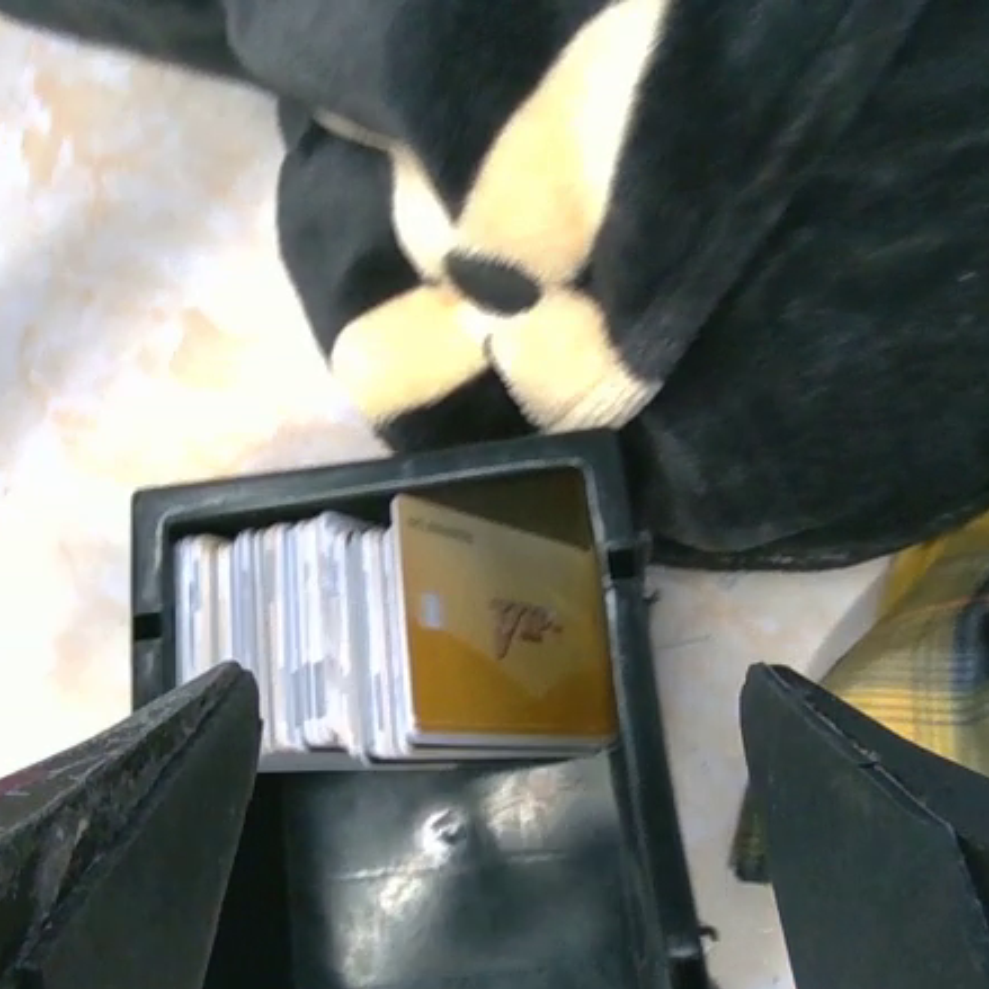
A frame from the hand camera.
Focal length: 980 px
the black tray at x=368, y=483 lateral side = Left
fingertip plane to the gold card at x=505, y=618 = 2.7 inches
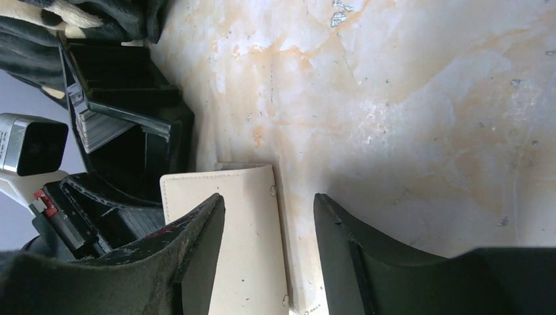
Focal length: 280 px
the holder at x=246, y=229 lateral side = Left
